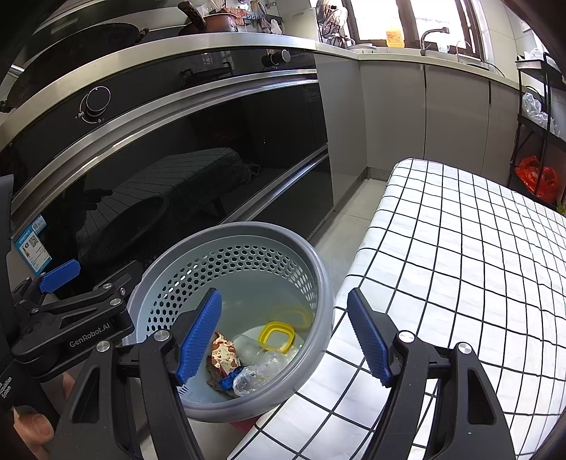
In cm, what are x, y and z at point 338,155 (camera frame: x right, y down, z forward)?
(23.3, -36.7, 86.1)

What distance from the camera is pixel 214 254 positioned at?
1.121 feet

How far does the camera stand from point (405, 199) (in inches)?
13.02

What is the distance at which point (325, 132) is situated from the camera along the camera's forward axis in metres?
0.728

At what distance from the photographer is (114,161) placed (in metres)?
0.246

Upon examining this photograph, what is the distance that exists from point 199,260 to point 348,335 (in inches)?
10.04

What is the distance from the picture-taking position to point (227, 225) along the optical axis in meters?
0.322

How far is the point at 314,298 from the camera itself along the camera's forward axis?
10.07 inches

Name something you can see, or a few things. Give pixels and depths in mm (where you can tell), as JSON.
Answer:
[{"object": "white checked cloth", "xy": [460, 265], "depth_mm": 208}, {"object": "red bag", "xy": [533, 177]}]

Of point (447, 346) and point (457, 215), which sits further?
point (457, 215)

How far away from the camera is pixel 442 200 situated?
31.0 centimetres

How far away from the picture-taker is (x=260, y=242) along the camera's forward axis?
0.320 metres

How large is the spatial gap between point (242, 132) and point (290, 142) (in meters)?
0.187

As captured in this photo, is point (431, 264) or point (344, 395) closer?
point (344, 395)

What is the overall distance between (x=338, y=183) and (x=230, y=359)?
827mm

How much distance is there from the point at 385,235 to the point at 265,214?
1.226ft

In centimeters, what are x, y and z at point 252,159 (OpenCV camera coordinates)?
(-7.6, -19.7, 49.0)

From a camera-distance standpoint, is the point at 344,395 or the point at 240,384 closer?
the point at 344,395
